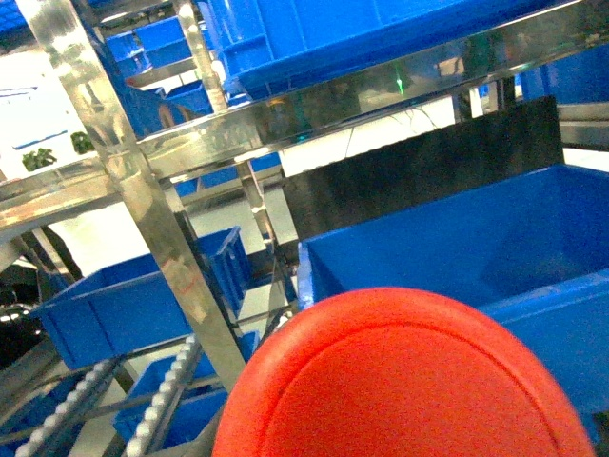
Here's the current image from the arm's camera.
In this picture, how far from the camera is the red button located at (410,381)? In mm, please.
83mm

How far away does the spot at pixel (266,398) sit from the point where this was shot? In mm, please.
79mm

Tell me the distance between the camera and the spot at pixel (520,143). In mm, please.
643mm

Work out how far the spot at pixel (151,197) is from the camera's viewpoint. In mm, please.
340mm

I'd like the distance from the camera to the spot at pixel (422,218). In mm, please.
647mm

Compute the depth of the spot at pixel (103,93) in camera coordinates. In mm, please.
304mm

